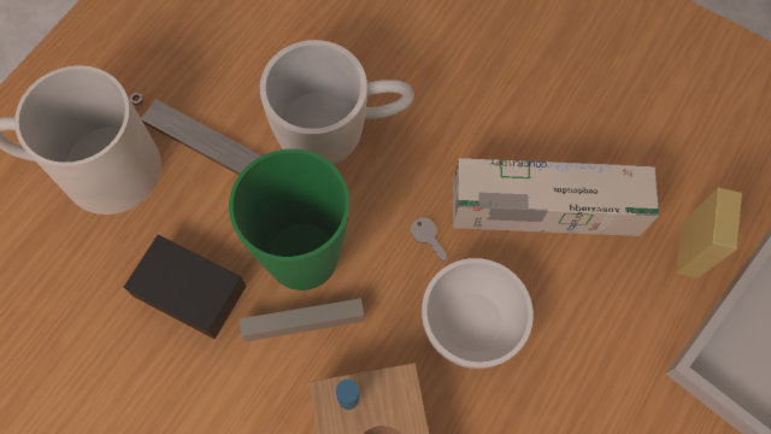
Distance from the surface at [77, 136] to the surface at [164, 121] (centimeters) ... 7.3 centimeters
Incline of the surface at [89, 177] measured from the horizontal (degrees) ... 90°
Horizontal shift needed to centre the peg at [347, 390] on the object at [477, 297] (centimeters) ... 11.7 centimeters
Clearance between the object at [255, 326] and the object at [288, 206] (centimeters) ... 1.7 centimeters
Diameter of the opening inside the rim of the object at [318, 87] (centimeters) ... 7.5 centimeters
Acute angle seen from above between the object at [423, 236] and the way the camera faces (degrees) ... 36°
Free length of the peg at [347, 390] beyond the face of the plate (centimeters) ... 3.6 centimeters
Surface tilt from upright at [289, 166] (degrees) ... 5°
